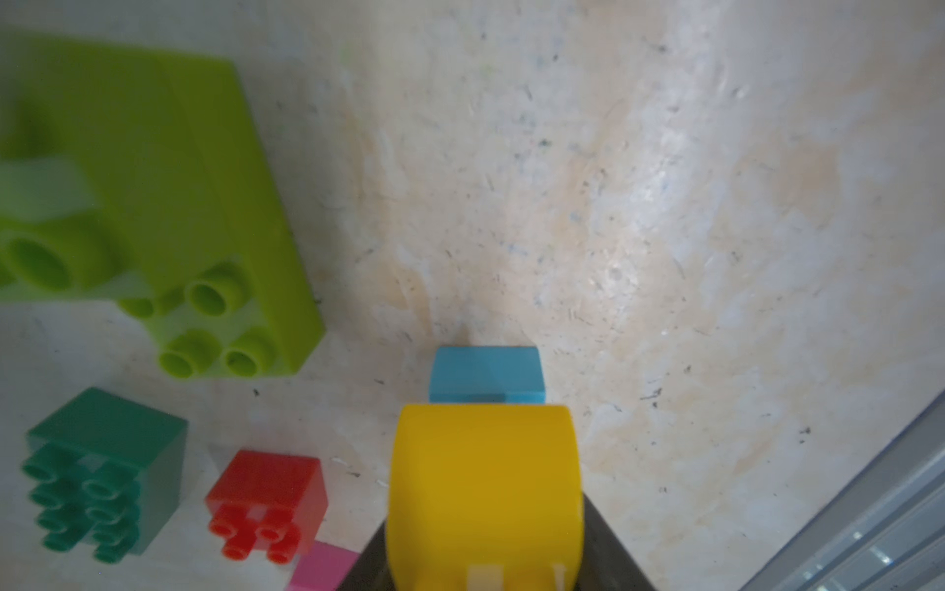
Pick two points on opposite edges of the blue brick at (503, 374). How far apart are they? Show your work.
Real size ≈ 3.0 cm
Edges: (432, 374), (542, 375)
Size in the image = sqrt((542 - 432)^2 + (375 - 374)^2) = 110 px
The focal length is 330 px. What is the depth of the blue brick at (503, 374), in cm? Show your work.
Depth = focal length * real size / size in the image = 330 * 3.0 / 110 = 9.0 cm
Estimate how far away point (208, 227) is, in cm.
6.0
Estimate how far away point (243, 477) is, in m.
0.119
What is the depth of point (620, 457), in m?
0.127
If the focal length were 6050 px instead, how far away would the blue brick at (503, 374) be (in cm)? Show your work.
Depth = focal length * real size / size in the image = 6050 * 3.0 / 110 = 165.0 cm
